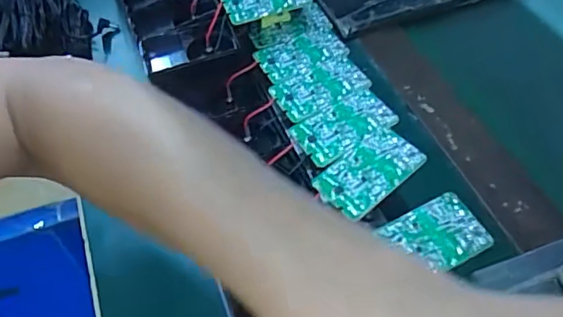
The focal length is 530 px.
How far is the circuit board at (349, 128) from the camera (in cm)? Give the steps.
Edges: (298, 152), (384, 103)
True size ≈ 6.5 cm
Size in pixels = √((384 − 298)² + (152 − 103)²) = 99 px
Depth = focal length × true size ÷ size in pixels = 530 × 6.5 ÷ 99 = 34.8 cm
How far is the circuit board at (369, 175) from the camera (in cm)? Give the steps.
Edges: (330, 205), (406, 140)
True size ≈ 6.1 cm
Size in pixels = √((406 − 330)² + (205 − 140)²) = 100 px
Depth = focal length × true size ÷ size in pixels = 530 × 6.1 ÷ 100 = 32.3 cm
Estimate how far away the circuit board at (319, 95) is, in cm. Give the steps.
Edges: (279, 107), (358, 68)
True size ≈ 6.1 cm
Size in pixels = √((358 − 279)² + (107 − 68)²) = 88 px
Depth = focal length × true size ÷ size in pixels = 530 × 6.1 ÷ 88 = 36.7 cm
